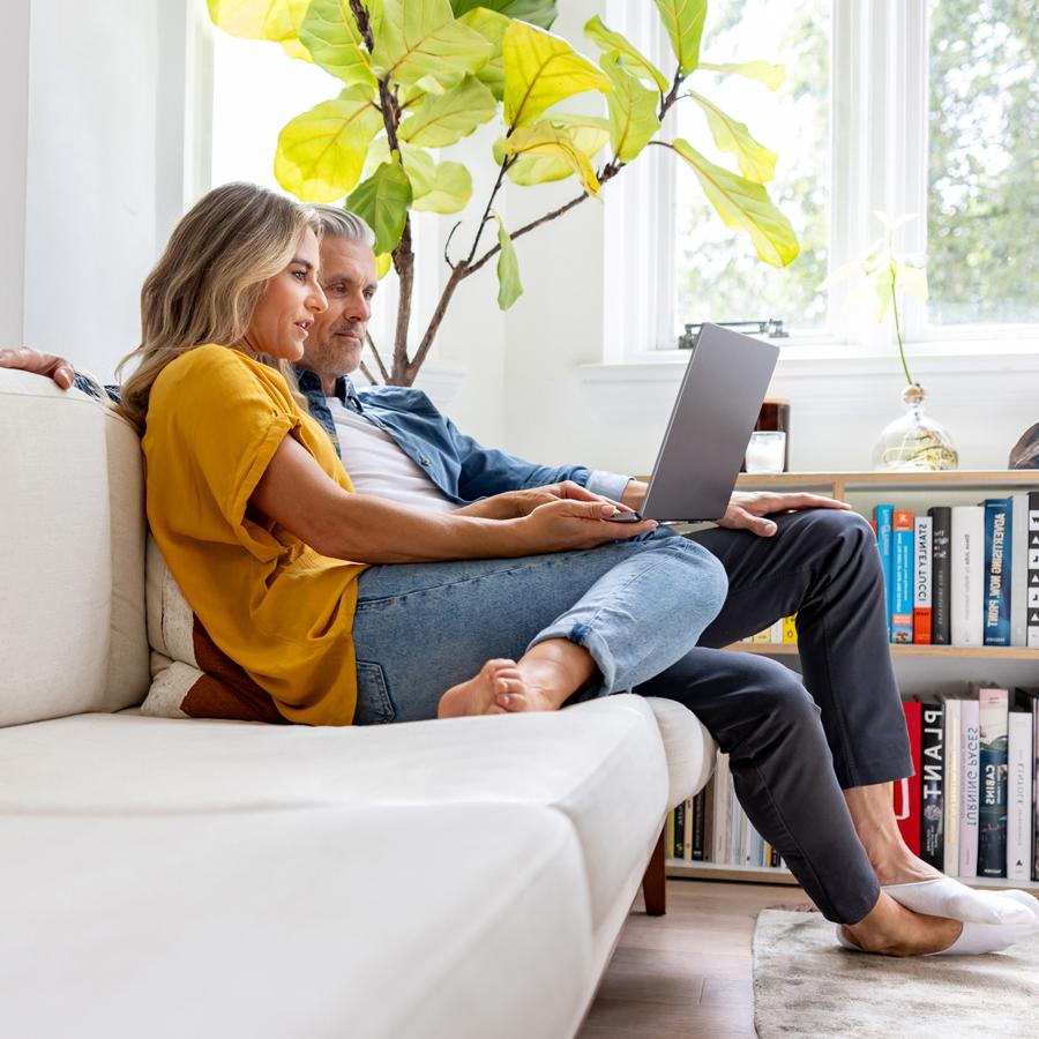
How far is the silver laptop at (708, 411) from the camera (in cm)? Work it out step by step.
Edge pixels: (740, 332), (677, 522)
True size ≈ 26.7 cm
Size in pixels = √((740 - 677)² + (522 - 332)²) = 200 px
Focal length ≈ 1160 px
Distance = focal length × true size / size in pixels = 1160 × 26.7 / 200 = 154.9 cm
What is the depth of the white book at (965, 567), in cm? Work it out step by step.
Edge pixels: (967, 506), (967, 646)
True size ≈ 27.5 cm
Size in pixels = 646 - 506 = 140 px
Distance = focal length × true size / size in pixels = 1160 × 27.5 / 140 = 227.9 cm
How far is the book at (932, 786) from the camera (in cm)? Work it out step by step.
Edge pixels: (932, 701), (932, 866)
True size ≈ 31.4 cm
Size in pixels = 866 - 701 = 165 px
Distance = focal length × true size / size in pixels = 1160 × 31.4 / 165 = 220.8 cm
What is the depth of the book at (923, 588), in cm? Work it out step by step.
Edge pixels: (922, 516), (922, 644)
True size ≈ 25.3 cm
Size in pixels = 644 - 516 = 128 px
Distance = focal length × true size / size in pixels = 1160 × 25.3 / 128 = 229.3 cm
